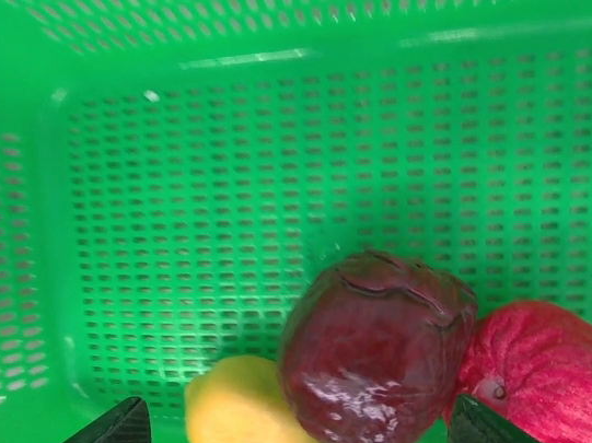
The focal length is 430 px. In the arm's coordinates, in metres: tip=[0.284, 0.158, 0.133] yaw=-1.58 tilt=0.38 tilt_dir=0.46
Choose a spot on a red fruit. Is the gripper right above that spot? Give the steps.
Red fruit: pixel (376, 336)
Going straight down, the gripper lands at: (327, 343)
Error right in the image ≈ 0.017 m
Error up in the image ≈ 0.003 m
Image right, in the arm's axes = (cos(yaw), sin(yaw)) = (cos(-1.58), sin(-1.58)) = (-0.009, -1.000)
Image up, in the arm's axes = (-sin(yaw), cos(yaw)) = (1.000, -0.009)
Move = error right · image right + error up · image up = 0.017 · (-0.009, -1.000) + 0.003 · (1.000, -0.009) = (0.003, -0.017) m
Target = tip + move = (0.284, 0.158) + (0.003, -0.017) = (0.287, 0.141) m
Length of the move = √(0.003² + (-0.017)²) = 0.017 m
Lined up (within 0.02 m)? 0.017 < 0.02, so yes
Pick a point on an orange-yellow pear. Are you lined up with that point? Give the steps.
Orange-yellow pear: pixel (245, 432)
Going straight down, the gripper lands at: (327, 343)
Error right in the image ≈ -0.038 m
Error up in the image ≈ -0.048 m
Image right, in the arm's axes = (cos(yaw), sin(yaw)) = (cos(-1.58), sin(-1.58)) = (-0.009, -1.000)
Image up, in the arm's axes = (-sin(yaw), cos(yaw)) = (1.000, -0.009)
Move = error right · image right + error up · image up = -0.038 · (-0.009, -1.000) + (-0.048) · (1.000, -0.009) = (-0.048, 0.038) m
Target = tip + move = (0.284, 0.158) + (-0.048, 0.038) = (0.236, 0.196) m
Length of the move = √((-0.048)² + 0.038²) = 0.061 m
Lined up (within 0.02 m)? 0.061 ≥ 0.02, so no
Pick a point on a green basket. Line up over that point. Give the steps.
Green basket: pixel (155, 164)
Going straight down, the gripper lands at: (327, 343)
Error right in the image ≈ -0.098 m
Error up in the image ≈ 0.071 m
Image right, in the arm's axes = (cos(yaw), sin(yaw)) = (cos(-1.58), sin(-1.58)) = (-0.009, -1.000)
Image up, in the arm's axes = (-sin(yaw), cos(yaw)) = (1.000, -0.009)
Move = error right · image right + error up · image up = -0.098 · (-0.009, -1.000) + 0.071 · (1.000, -0.009) = (0.072, 0.097) m
Target = tip + move = (0.284, 0.158) + (0.072, 0.097) = (0.356, 0.255) m
Length of the move = √(0.072² + 0.097²) = 0.121 m
Already lined up (within 0.02 m)? 0.121 ≥ 0.02, so no
